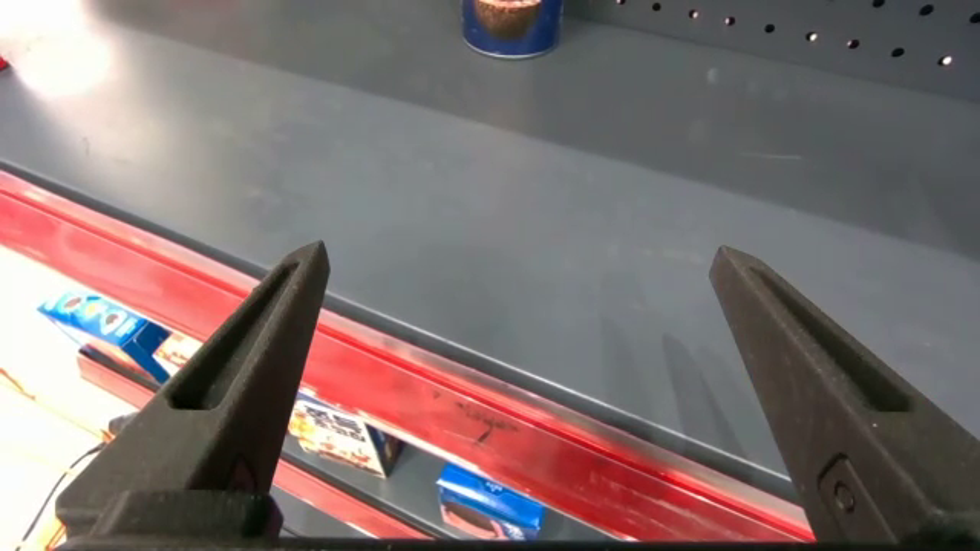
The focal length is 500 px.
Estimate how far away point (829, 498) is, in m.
0.081
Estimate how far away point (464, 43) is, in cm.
33.5
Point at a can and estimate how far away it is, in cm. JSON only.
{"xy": [512, 28], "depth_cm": 30.9}
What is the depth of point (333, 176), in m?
0.244
